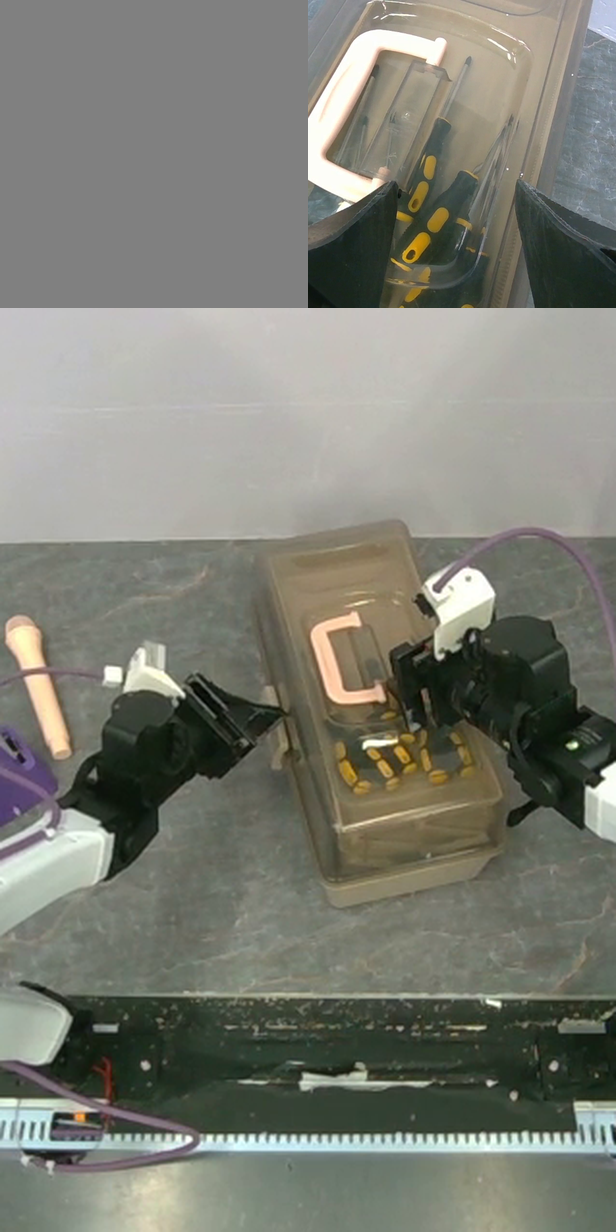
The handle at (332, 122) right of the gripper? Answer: Nope
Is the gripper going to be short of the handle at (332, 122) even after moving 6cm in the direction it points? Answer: Nope
